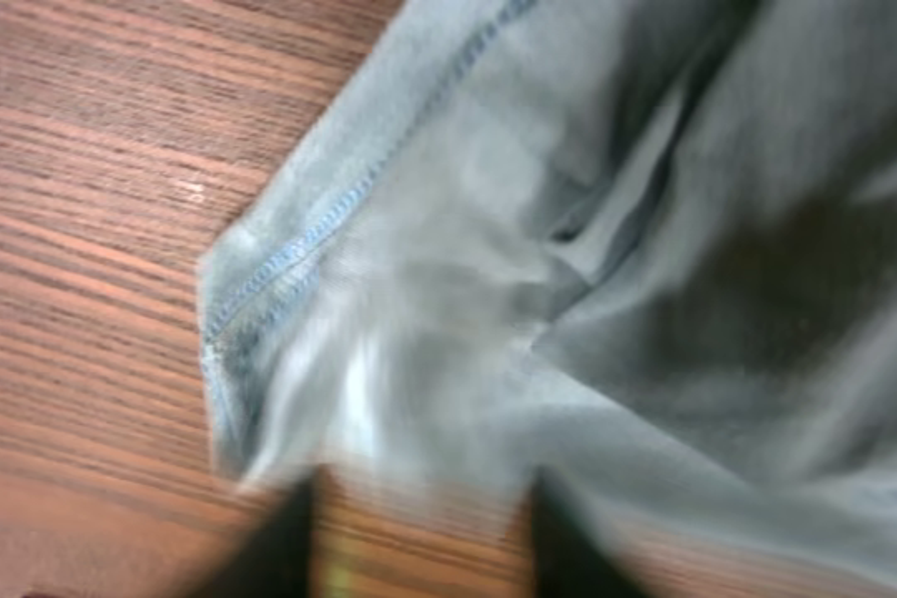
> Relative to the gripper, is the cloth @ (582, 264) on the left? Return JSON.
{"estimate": false}
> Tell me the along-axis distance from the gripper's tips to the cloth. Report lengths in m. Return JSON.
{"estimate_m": 0.025}
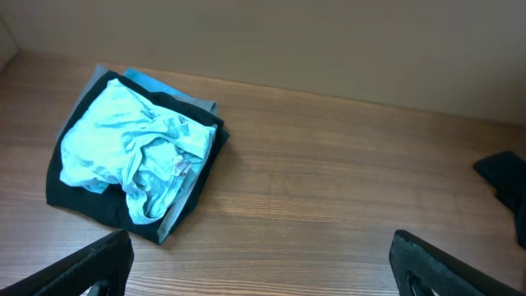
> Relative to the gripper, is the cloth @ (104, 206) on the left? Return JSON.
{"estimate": true}
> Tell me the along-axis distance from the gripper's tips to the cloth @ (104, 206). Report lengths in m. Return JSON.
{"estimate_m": 0.267}
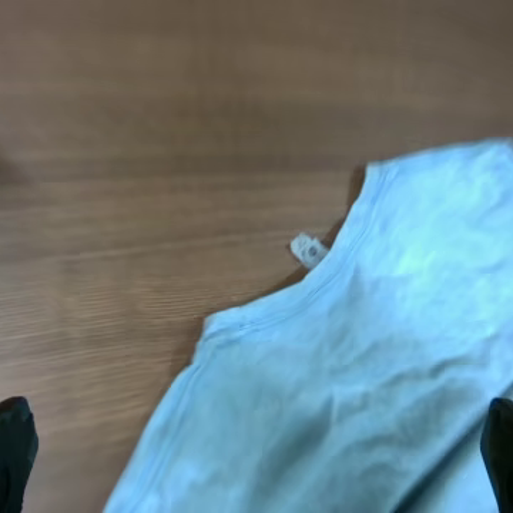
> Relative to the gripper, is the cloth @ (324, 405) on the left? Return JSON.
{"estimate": false}
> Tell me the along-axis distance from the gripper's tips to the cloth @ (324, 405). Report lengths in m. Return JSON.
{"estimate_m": 0.160}
